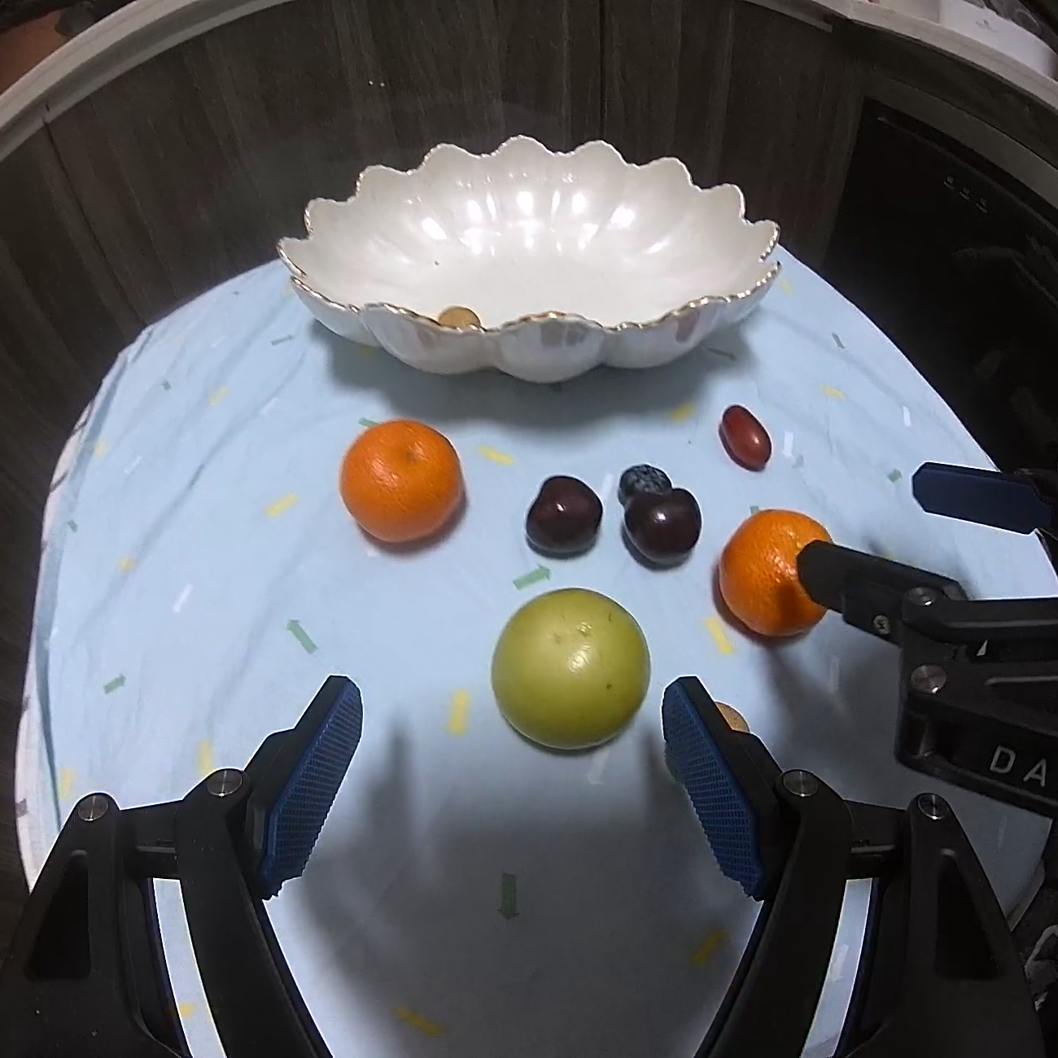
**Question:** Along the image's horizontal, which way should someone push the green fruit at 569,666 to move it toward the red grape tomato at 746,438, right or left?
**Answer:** right

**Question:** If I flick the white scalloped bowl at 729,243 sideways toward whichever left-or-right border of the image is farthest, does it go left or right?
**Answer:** left

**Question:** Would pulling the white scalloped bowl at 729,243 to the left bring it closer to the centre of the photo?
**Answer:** yes

